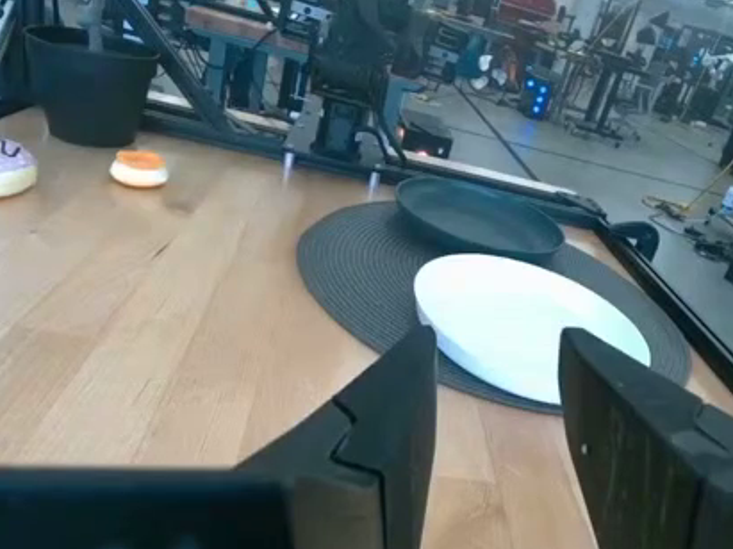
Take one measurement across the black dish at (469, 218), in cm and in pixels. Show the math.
Physical size ≈ 18.7 cm
Edge pixels: (397, 199), (559, 247)
Size in the image = √((559 - 397)² + (247 - 199)²) = 169 px
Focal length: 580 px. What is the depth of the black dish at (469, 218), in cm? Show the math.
Depth = focal length · physical size / size in the image = 580 · 18.7 / 169 = 64.2 cm
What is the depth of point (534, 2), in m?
4.285
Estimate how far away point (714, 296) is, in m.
3.388
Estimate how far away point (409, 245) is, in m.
0.575
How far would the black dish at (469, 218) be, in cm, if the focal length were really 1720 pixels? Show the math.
Depth = focal length · physical size / size in the image = 1720 · 18.7 / 169 = 190.3 cm
